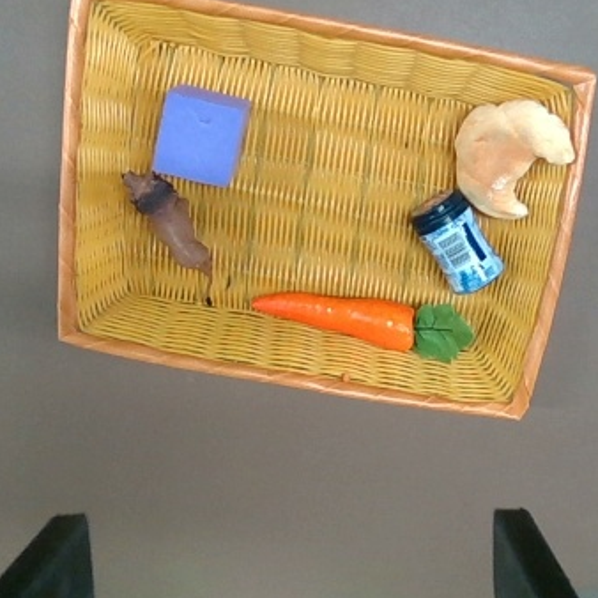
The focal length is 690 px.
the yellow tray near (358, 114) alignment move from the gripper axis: Right: 0.029 m / up: 0.142 m
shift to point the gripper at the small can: Right: 0.097 m / up: 0.053 m
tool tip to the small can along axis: 0.387 m
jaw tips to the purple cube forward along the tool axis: 0.363 m
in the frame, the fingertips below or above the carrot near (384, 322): Below
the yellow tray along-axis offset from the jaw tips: 0.416 m
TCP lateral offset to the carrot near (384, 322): Right: 0.052 m
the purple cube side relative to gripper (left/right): Left
